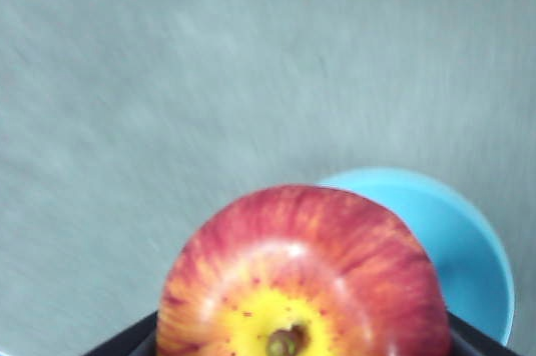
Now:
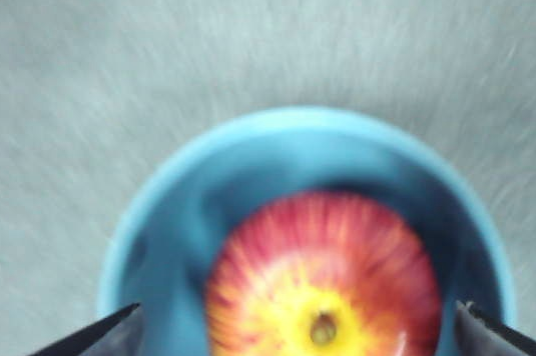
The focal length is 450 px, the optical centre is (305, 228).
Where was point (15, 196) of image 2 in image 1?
[178, 206]
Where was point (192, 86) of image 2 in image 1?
[307, 158]
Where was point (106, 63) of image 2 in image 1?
[255, 136]
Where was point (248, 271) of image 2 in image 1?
moved
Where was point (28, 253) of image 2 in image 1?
[178, 244]
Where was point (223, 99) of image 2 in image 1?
[325, 168]
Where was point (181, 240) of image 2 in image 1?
hidden
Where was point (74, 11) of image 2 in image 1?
[241, 103]
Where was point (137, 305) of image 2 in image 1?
on the gripper
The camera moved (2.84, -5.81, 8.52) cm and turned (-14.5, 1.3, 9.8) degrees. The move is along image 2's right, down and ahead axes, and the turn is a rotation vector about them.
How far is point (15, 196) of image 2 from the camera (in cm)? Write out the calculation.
In image 1: (178, 206)
Lens distortion: small
Corrected for the turn = (178, 206) rotated by (14.5, -1.3, -9.8) degrees = (150, 112)
Disparity in x = 150 - 15 = 135 px
Pixels from centre = 150 - 305 = -155 px
Depth = (focal length * move right - pixels from centre * move ahead) / disparity = (450 * 2.84 - (-155) * 8.52) / 135 = (1278 - (-1320.6)) / 135 = 2598.6 / 135 = 19.2 cm
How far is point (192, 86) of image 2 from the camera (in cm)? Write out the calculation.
In image 1: (307, 158)
Lens distortion: small
Corrected for the turn = (307, 158) rotated by (14.5, -1.3, -9.8) degrees = (273, 36)
Disparity in x = 273 - 192 = 81 px
Pixels from centre = 273 - 305 = -32 px
Depth = (focal length * move right - pixels from centre * move ahead) / disparity = (450 * 2.84 - (-32) * 8.52) / 81 = (1278 - (-272.64)) / 81 = 1550.64 / 81 = 19.1 cm
